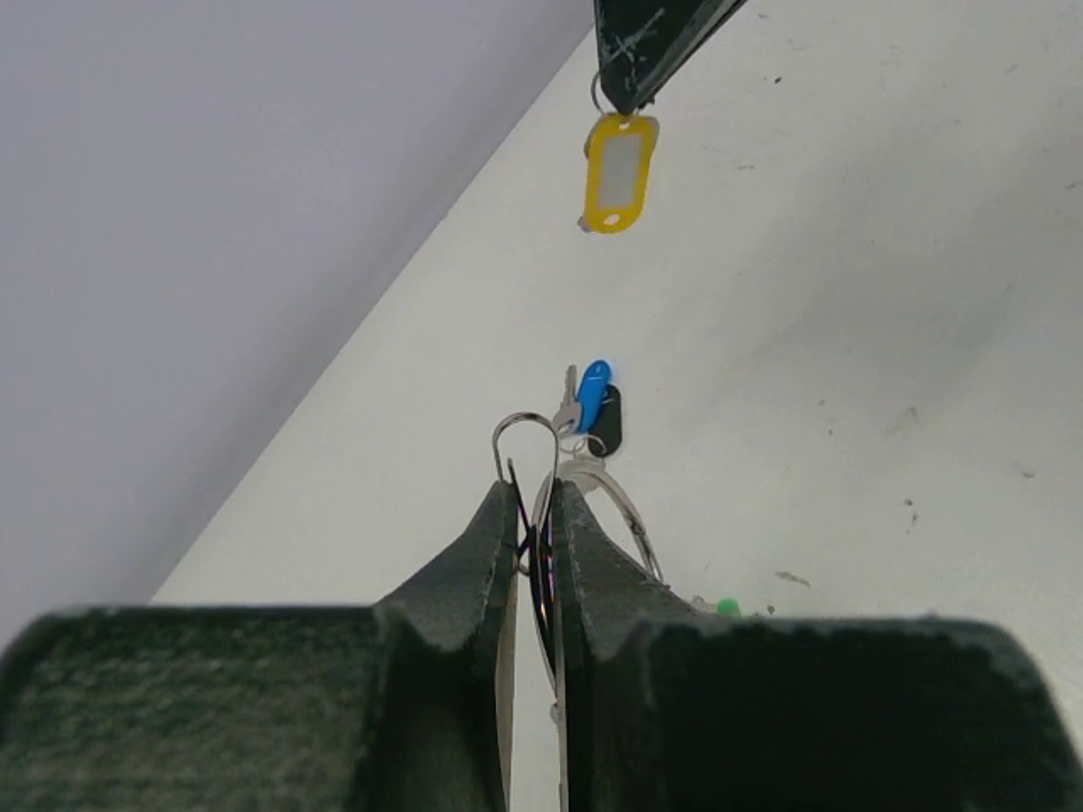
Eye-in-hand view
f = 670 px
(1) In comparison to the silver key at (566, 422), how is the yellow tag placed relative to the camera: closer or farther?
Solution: closer
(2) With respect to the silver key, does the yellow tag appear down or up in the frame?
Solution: up
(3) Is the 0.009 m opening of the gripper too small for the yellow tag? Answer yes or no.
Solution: Yes
